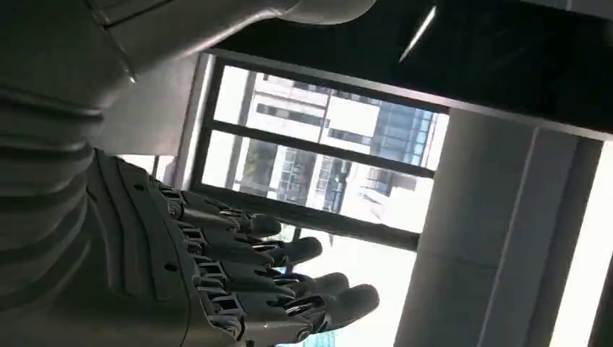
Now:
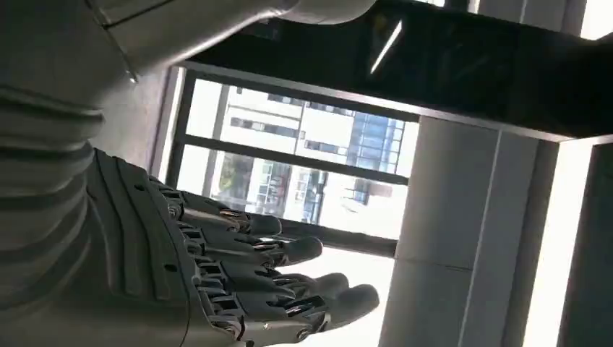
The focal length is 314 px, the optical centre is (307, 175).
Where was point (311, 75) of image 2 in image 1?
[338, 64]
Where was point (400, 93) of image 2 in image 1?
[430, 84]
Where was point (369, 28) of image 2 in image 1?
[400, 15]
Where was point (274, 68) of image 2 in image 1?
[300, 56]
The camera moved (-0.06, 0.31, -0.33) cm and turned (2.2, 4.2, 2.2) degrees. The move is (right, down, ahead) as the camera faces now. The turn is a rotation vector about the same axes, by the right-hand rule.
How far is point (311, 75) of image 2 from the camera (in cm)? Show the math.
Same point in image 1: (338, 64)
Lens distortion: small
Corrected for the turn = (338, 64) rotated by (-2.2, -4.2, -2.2) degrees = (311, 77)
Shift in y = 77 - 75 = 2 px, too small to triangulate
Depth: about 44.6 cm
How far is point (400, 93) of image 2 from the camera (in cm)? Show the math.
Same point in image 1: (430, 84)
Lens distortion: small
Corrected for the turn = (430, 84) rotated by (-2.2, -4.2, -2.2) degrees = (400, 95)
Shift in y = 95 - 93 = 2 px, too small to triangulate
Depth: about 46.3 cm
